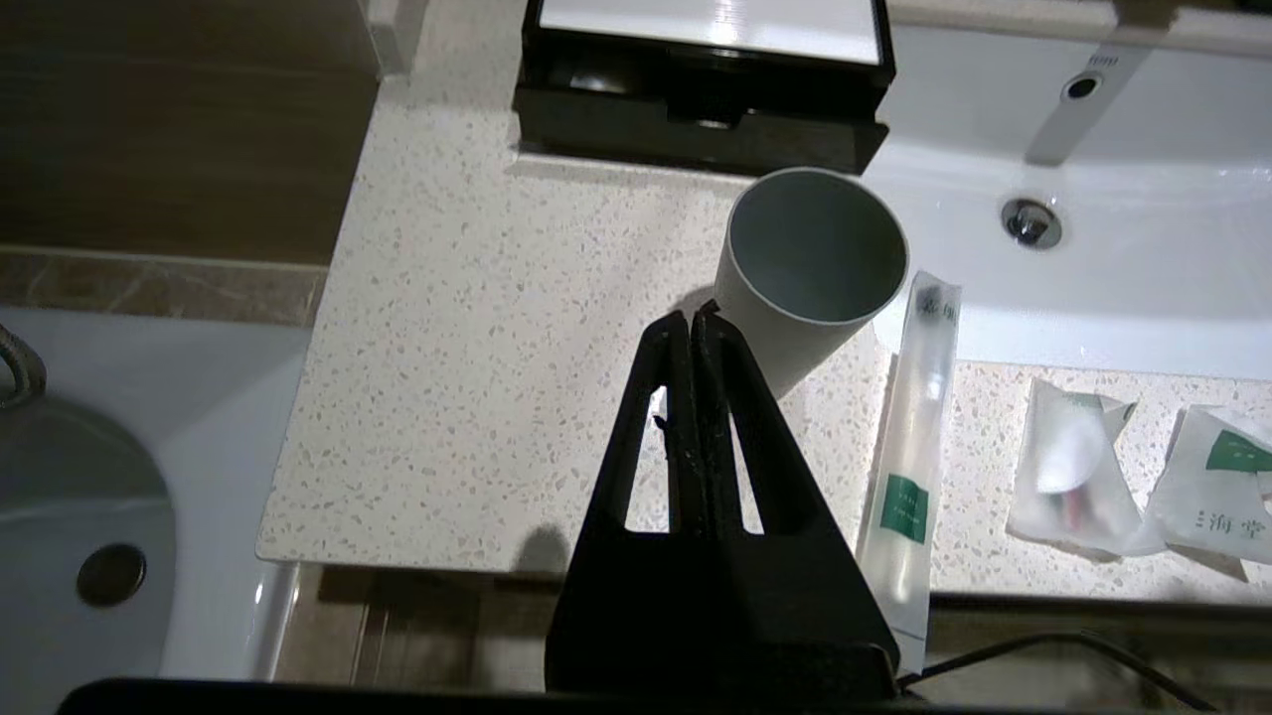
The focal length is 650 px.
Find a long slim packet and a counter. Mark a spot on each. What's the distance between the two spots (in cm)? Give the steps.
Long slim packet: at (909, 467), depth ≈ 33.3 cm
Counter: at (477, 377), depth ≈ 34.9 cm
Difference in the image plane ≈ 23.0 cm
Depth difference = 34.9 − 33.3 = 1.6 cm
Total distance = √(difference in the image plane² + depth difference²) = √(23.0² + 1.6²) = 23.1 cm
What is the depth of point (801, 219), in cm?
30.9
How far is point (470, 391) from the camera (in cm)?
34.6
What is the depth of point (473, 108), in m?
0.419
